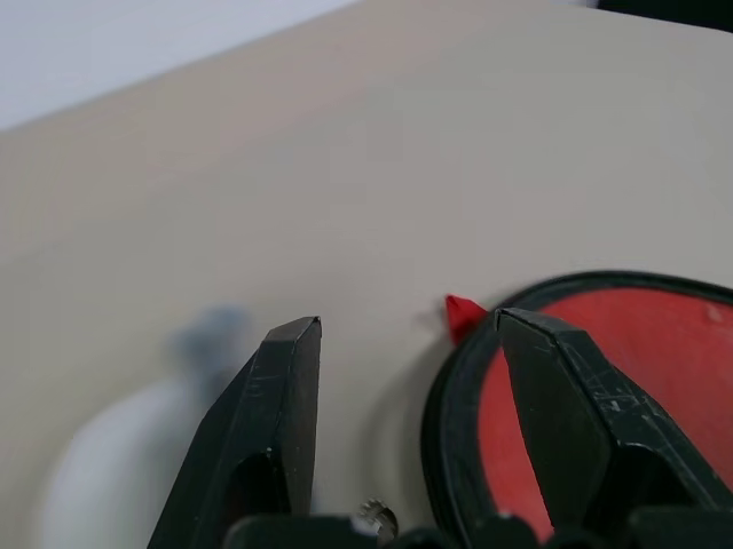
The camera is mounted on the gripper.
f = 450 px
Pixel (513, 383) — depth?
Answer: 3.7 in
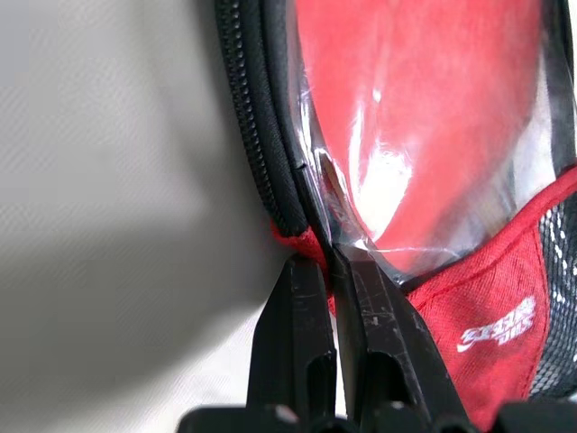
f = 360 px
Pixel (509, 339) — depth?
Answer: 6.0 in
